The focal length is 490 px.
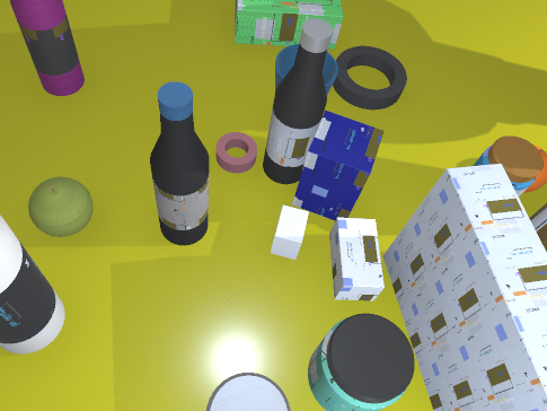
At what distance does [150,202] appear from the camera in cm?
62.5

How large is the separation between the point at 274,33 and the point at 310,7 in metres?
0.067

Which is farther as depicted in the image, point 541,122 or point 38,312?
point 541,122

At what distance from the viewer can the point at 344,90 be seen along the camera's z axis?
74.8cm

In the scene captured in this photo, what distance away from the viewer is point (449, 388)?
1.635ft

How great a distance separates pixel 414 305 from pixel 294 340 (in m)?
0.140

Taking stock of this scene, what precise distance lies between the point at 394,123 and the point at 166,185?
0.400 m

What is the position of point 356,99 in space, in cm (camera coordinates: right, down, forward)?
(12.5, -15.8, 74.5)

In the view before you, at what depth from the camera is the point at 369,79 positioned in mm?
790

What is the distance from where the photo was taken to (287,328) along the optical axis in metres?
0.563

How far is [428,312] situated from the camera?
1.726ft

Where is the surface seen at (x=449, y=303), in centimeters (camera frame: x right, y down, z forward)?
(17.1, 9.5, 48.3)

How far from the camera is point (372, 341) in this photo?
0.467 metres

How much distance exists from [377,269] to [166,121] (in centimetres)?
29.2

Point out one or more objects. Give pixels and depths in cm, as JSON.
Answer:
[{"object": "block", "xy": [289, 232], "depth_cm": 57.4}, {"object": "jar", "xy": [361, 366], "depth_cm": 45.3}, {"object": "bottle", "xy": [298, 106], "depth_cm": 54.2}]

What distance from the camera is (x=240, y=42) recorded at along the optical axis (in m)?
0.795
